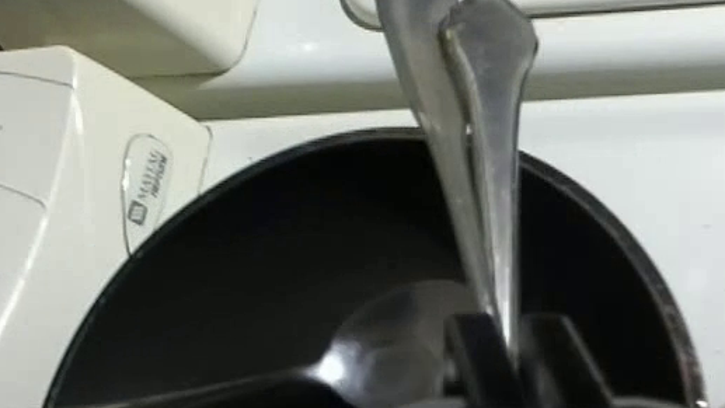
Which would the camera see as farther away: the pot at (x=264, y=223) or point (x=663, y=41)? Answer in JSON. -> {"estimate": "point (x=663, y=41)"}
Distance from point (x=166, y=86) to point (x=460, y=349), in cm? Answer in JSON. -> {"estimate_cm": 43.0}
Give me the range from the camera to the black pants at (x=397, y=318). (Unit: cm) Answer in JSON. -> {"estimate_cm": null}
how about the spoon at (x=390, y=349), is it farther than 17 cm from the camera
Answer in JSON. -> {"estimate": true}
